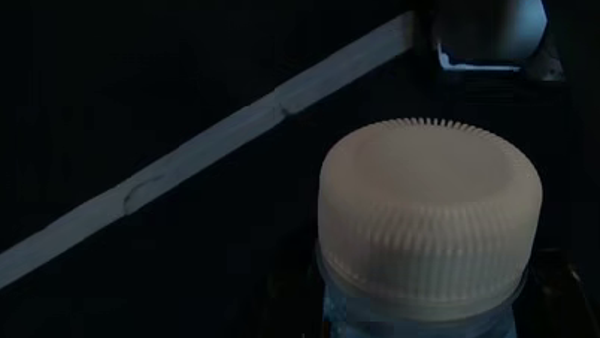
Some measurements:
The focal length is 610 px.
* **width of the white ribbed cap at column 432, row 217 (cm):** 2.6
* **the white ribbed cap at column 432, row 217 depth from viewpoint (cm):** 6.6
